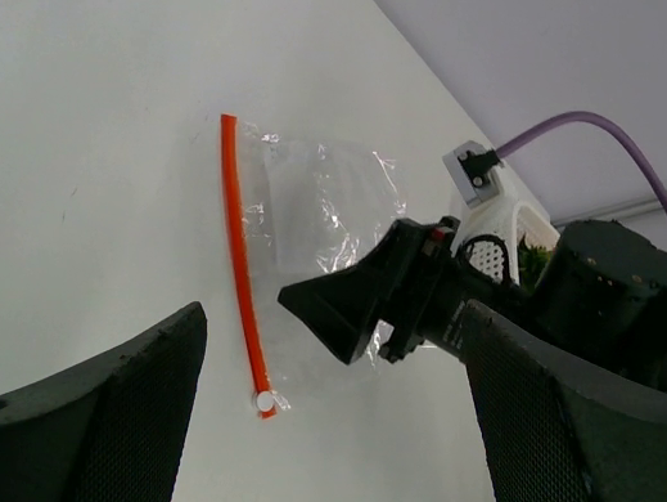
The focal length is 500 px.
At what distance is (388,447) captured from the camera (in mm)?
512

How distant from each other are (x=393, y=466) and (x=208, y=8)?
0.486 metres

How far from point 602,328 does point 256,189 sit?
1.013ft

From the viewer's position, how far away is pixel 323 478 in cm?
44.1

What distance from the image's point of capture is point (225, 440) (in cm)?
38.0

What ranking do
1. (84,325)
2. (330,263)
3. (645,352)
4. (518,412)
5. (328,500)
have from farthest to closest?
1. (330,263)
2. (328,500)
3. (84,325)
4. (645,352)
5. (518,412)

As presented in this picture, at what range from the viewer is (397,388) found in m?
0.545

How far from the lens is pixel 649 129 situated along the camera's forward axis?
851mm

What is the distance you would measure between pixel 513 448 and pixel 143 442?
7.8cm

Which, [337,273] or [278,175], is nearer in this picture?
[337,273]

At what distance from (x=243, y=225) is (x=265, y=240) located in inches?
1.03

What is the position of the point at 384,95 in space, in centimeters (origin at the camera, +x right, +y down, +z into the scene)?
(6.9, -20.8, 67.2)

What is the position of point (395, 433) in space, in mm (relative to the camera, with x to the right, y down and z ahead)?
(65, 191, 524)

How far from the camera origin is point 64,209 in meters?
0.333

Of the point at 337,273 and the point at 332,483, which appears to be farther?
the point at 332,483

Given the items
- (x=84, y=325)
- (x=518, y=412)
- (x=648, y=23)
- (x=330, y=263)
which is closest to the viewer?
(x=518, y=412)

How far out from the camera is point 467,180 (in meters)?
0.317

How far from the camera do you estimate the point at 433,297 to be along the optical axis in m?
0.322

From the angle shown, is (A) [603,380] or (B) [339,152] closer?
(A) [603,380]

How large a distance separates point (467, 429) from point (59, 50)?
1.913ft

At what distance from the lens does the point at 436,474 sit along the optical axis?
560 millimetres

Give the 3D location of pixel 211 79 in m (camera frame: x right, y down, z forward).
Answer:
(-0.110, -0.155, 0.454)

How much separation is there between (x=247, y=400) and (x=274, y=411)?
30 mm
